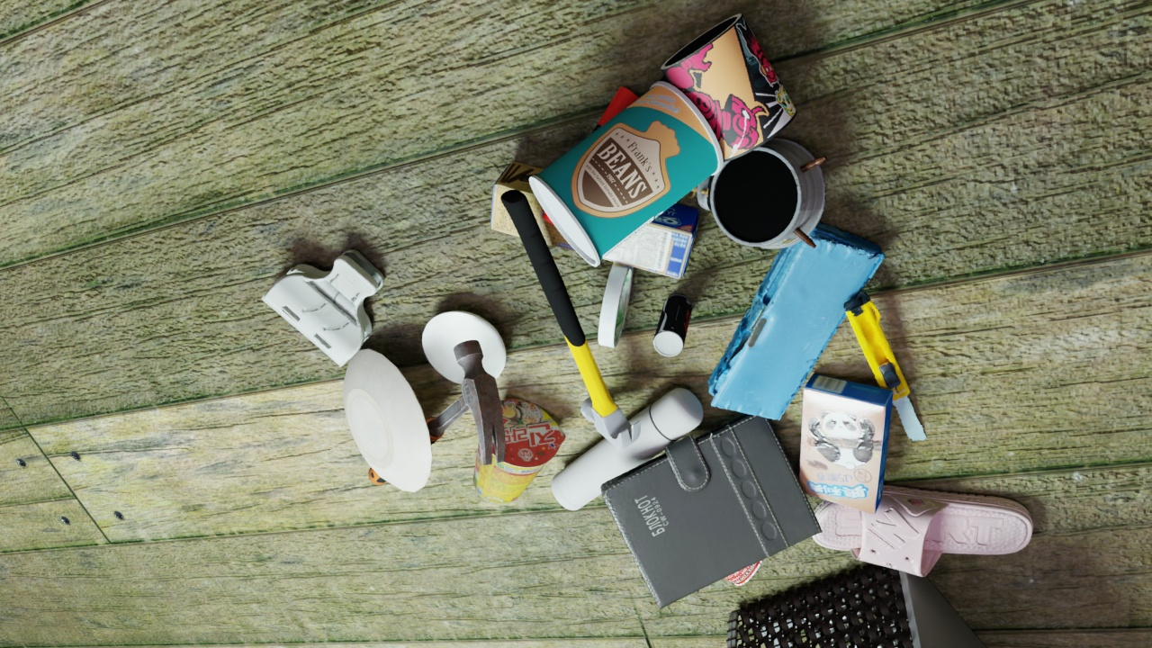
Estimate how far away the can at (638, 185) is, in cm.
74.7
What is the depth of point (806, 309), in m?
0.83
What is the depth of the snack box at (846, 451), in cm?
90.9
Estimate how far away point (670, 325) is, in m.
0.85
